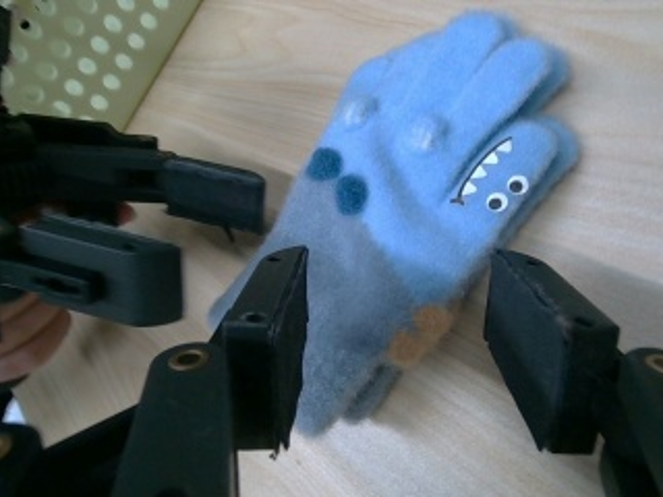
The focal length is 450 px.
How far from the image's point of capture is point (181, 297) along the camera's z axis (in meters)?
0.126

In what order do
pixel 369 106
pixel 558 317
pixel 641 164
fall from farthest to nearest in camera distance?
1. pixel 369 106
2. pixel 641 164
3. pixel 558 317

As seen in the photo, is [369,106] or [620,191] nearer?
[620,191]

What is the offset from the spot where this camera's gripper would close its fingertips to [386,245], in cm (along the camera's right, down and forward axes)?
(0.2, -0.7, 1.9)

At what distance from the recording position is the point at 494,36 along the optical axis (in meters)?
0.137

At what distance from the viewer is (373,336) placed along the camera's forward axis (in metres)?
0.124

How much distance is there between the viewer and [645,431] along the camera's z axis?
53mm

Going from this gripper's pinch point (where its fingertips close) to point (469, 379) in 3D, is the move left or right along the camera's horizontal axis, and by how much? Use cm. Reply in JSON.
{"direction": "right", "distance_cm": 2.4}

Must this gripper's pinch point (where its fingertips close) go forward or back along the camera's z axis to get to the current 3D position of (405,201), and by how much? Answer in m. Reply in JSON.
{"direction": "forward", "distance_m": 0.021}

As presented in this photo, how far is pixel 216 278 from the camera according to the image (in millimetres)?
198

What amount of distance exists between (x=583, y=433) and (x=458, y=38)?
0.395ft

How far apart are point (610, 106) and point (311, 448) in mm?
136

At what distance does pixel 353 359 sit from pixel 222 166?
0.093 m

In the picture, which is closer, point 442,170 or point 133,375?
point 442,170

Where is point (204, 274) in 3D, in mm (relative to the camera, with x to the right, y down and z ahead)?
(-57, 12, 204)

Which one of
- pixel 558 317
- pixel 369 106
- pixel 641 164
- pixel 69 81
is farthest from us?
pixel 69 81

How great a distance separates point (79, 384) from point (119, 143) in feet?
0.420

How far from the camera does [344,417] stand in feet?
0.434

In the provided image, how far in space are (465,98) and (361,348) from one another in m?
0.081

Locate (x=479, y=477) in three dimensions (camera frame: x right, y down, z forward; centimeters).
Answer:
(3.8, 5.8, 11.2)

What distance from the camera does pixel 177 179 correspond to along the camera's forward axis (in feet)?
0.580

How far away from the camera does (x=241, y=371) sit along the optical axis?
68mm

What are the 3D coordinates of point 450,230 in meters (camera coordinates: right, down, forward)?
(0.034, -0.005, 0.126)

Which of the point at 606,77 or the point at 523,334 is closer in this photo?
the point at 523,334

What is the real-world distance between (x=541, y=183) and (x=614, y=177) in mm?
18

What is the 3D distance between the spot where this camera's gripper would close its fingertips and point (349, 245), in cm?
2.8

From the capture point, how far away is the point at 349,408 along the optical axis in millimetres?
130
